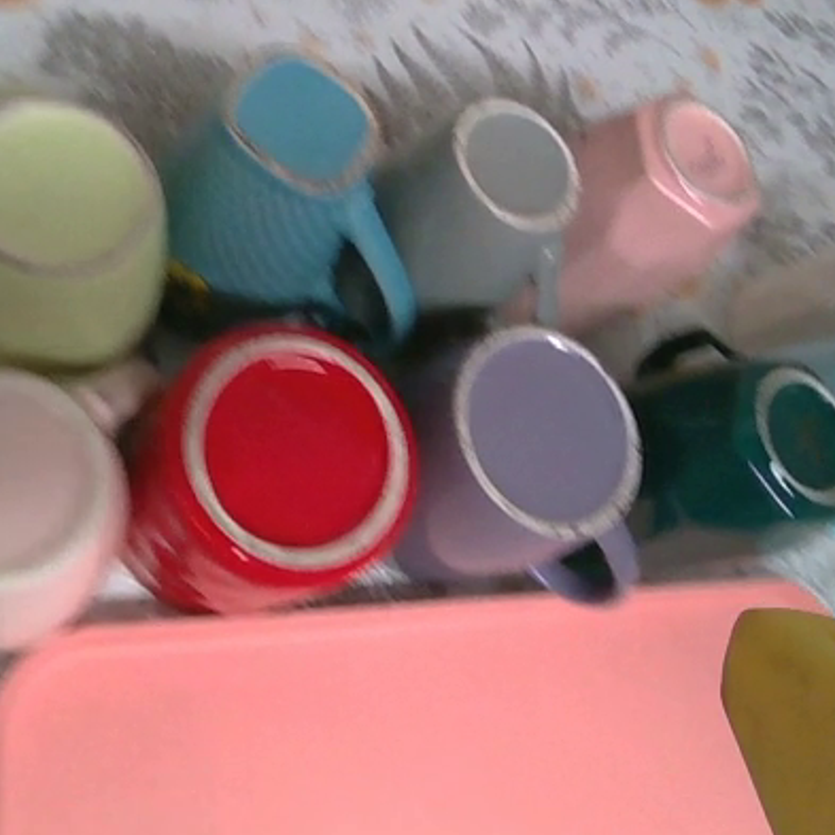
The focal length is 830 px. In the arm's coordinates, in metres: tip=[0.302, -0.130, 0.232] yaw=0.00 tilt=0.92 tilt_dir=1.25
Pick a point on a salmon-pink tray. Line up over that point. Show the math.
Salmon-pink tray: at (508, 725)
Spot straight below the gripper: (74, 689)
Offset right in the image: about 0.169 m
Offset up in the image: about -0.015 m
Image right, in the arm's axes = (cos(yaw), sin(yaw)) = (cos(0.00), sin(0.00)) = (1.000, 0.000)
Image up, in the arm's axes = (-sin(yaw), cos(yaw)) = (0.000, 1.000)
Move = offset right * image right + offset up * image up = 0.169 * (1.000, 0.000) + (-0.015) * (0.000, 1.000) = (0.169, -0.015) m
Target = tip + move = (0.302, -0.130) + (0.169, -0.015) = (0.471, -0.145) m
Length of the move = sqrt(0.169^2 + (-0.015)^2) = 0.170 m
Lined up before the move (within 0.02 m)? 0.170 >= 0.02, so no
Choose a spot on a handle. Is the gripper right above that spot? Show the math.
Handle: at (366, 232)
Spot straight below the gripper: (74, 689)
Offset right in the image: about 0.075 m
Offset up in the image: about 0.143 m
Image right, in the arm's axes = (cos(yaw), sin(yaw)) = (cos(0.00), sin(0.00)) = (1.000, 0.000)
Image up, in the arm's axes = (-sin(yaw), cos(yaw)) = (0.000, 1.000)
Move = offset right * image right + offset up * image up = 0.075 * (1.000, 0.000) + 0.143 * (0.000, 1.000) = (0.075, 0.143) m
Target = tip + move = (0.302, -0.130) + (0.075, 0.143) = (0.377, 0.013) m
Length of the move = sqrt(0.075^2 + 0.143^2) = 0.161 m
Lined up (within 0.02 m)? 0.161 >= 0.02, so no
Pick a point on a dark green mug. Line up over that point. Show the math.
Dark green mug: at (748, 442)
Spot straight below the gripper: (74, 689)
Offset right in the image: about 0.201 m
Offset up in the image: about 0.073 m
Image right, in the arm's axes = (cos(yaw), sin(yaw)) = (cos(0.00), sin(0.00)) = (1.000, 0.000)
Image up, in the arm's axes = (-sin(yaw), cos(yaw)) = (0.000, 1.000)
Move = offset right * image right + offset up * image up = 0.201 * (1.000, 0.000) + 0.073 * (0.000, 1.000) = (0.201, 0.073) m
Target = tip + move = (0.302, -0.130) + (0.201, 0.073) = (0.503, -0.057) m
Length of the move = sqrt(0.201^2 + 0.073^2) = 0.214 m
Lined up before the move (within 0.02 m)? 0.214 >= 0.02, so no
